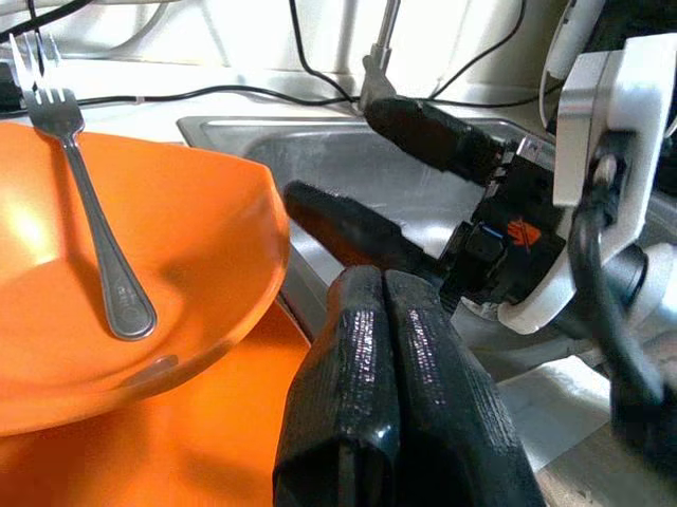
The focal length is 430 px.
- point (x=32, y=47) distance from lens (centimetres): 24
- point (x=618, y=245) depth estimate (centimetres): 14
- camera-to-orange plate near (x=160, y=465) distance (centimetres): 17
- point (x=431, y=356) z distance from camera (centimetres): 7
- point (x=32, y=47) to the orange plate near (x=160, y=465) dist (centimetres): 24
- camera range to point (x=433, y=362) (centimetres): 6
